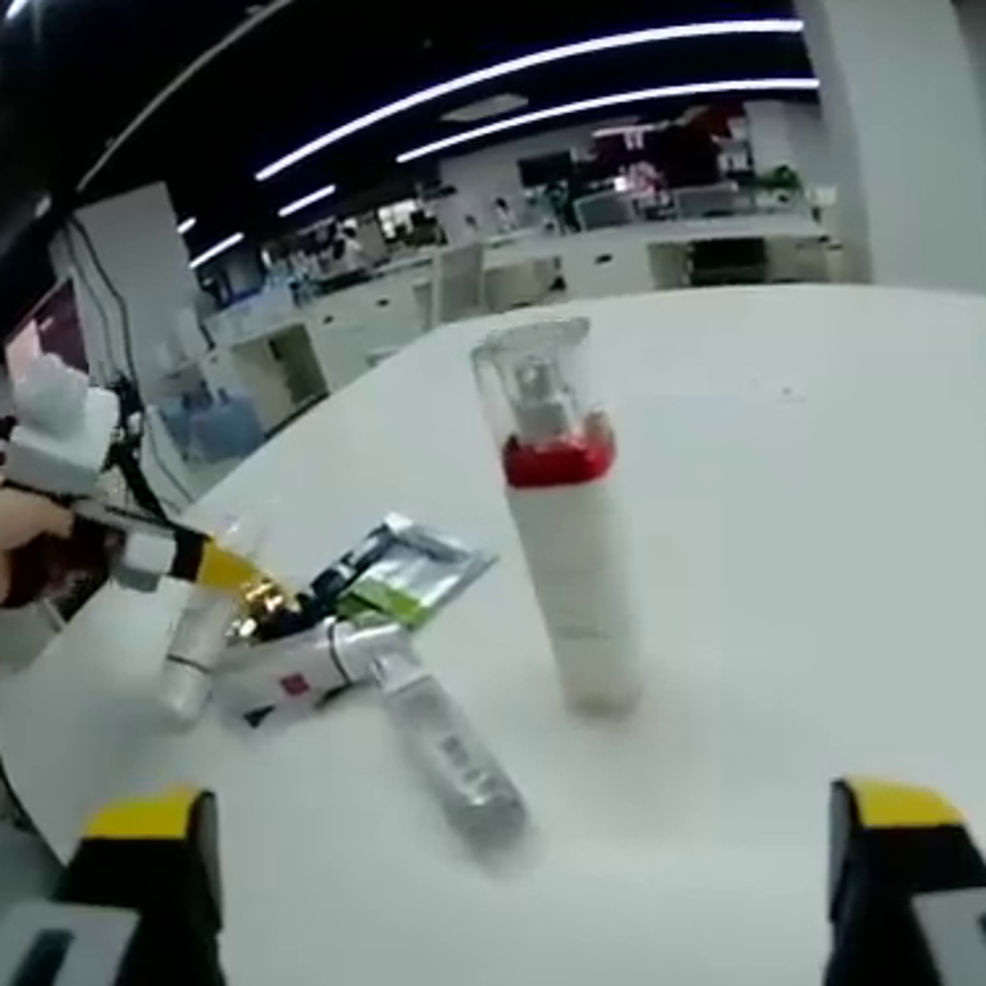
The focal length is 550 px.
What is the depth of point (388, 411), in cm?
71.7
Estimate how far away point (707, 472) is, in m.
0.393
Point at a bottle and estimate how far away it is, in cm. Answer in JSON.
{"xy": [555, 432], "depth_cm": 17.9}
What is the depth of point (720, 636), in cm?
26.3
